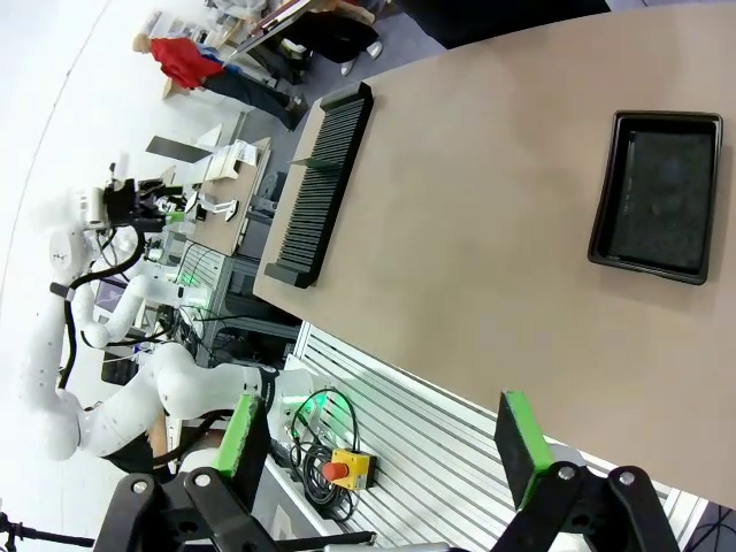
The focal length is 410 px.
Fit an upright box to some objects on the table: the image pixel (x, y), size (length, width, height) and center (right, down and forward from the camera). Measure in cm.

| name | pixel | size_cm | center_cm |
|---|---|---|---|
| black plastic tray | [654, 215] | [19.0, 13.3, 2.6] | [31.4, -9.1, 35.8] |

